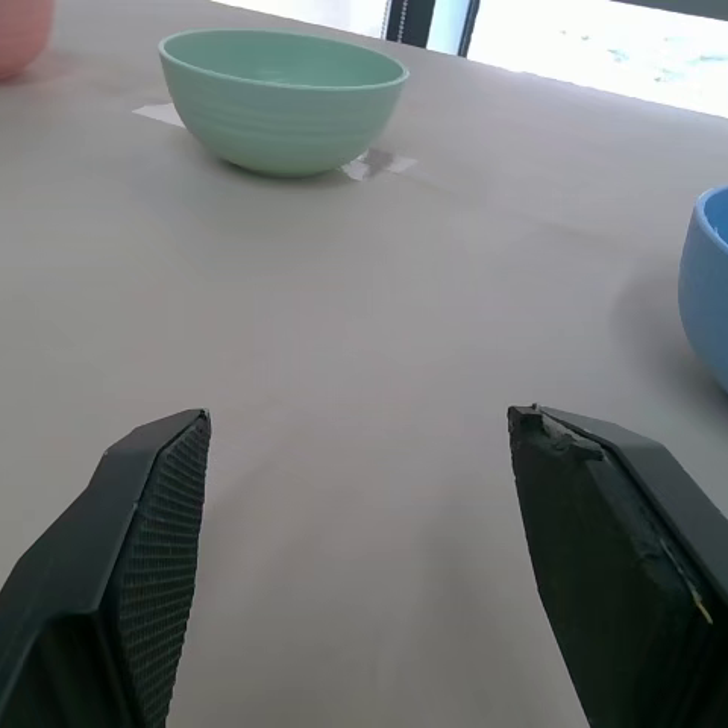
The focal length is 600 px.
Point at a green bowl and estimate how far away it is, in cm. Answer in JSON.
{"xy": [241, 91], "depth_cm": 27.0}
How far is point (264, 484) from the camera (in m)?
0.150
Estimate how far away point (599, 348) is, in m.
0.226
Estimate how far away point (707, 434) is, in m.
0.190
